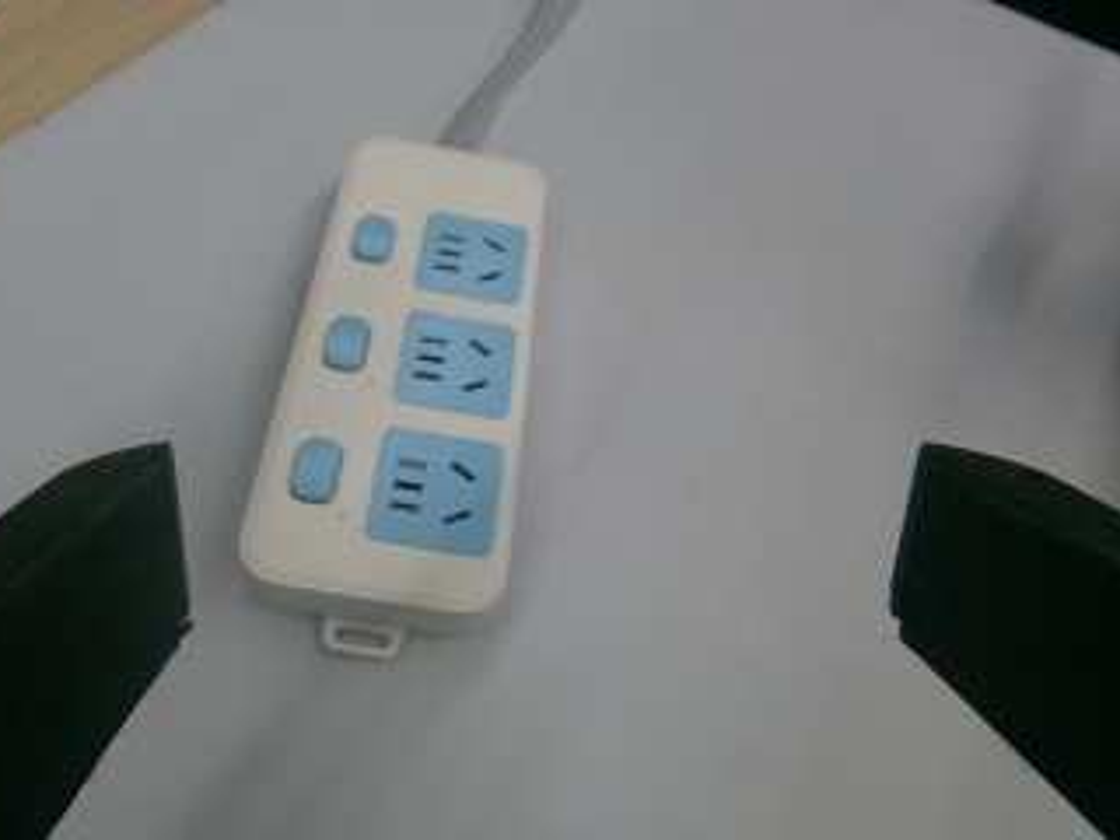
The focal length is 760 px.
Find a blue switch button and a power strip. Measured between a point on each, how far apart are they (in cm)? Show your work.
Blue switch button: at (316, 456), depth ~ 20.7 cm
Power strip: at (379, 526), depth ~ 20.1 cm
Offset in the image plane ~ 2.5 cm
Depth offset = 20.7 - 20.1 = 0.6 cm
Straight-line distance = sqrt(offset in the image plane**2 + depth offset**2) = sqrt(2.5**2 + 0.6**2) = 2.6 cm
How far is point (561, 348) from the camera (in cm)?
27.3
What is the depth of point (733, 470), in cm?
25.8
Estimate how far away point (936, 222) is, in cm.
33.1
